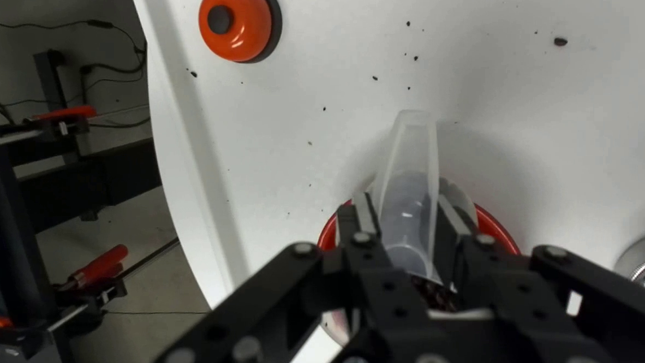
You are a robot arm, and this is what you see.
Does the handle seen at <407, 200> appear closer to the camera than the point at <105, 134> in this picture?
Yes.
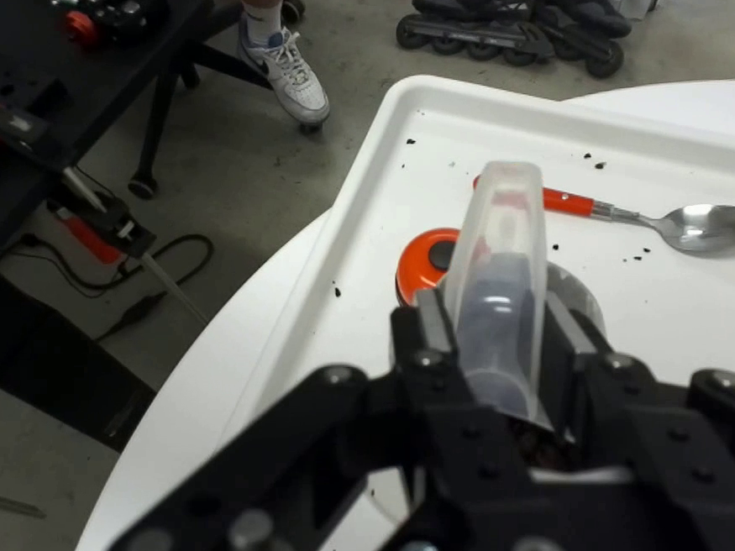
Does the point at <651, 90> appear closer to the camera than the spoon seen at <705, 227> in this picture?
No.
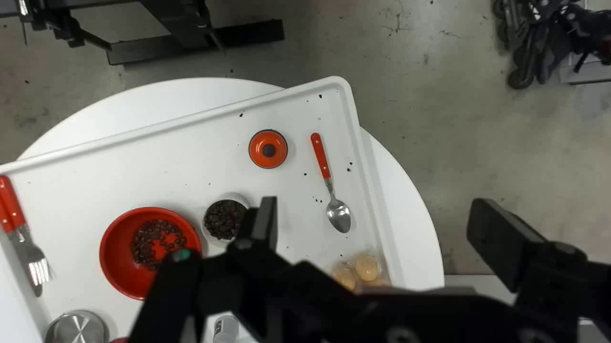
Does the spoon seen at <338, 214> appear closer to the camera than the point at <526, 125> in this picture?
Yes.
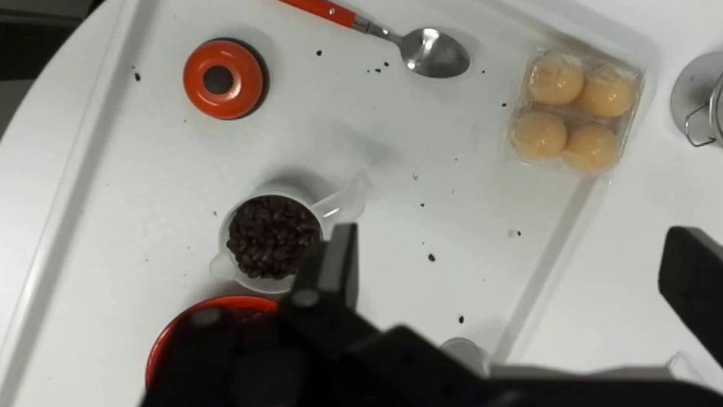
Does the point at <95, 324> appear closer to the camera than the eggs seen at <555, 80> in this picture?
No.
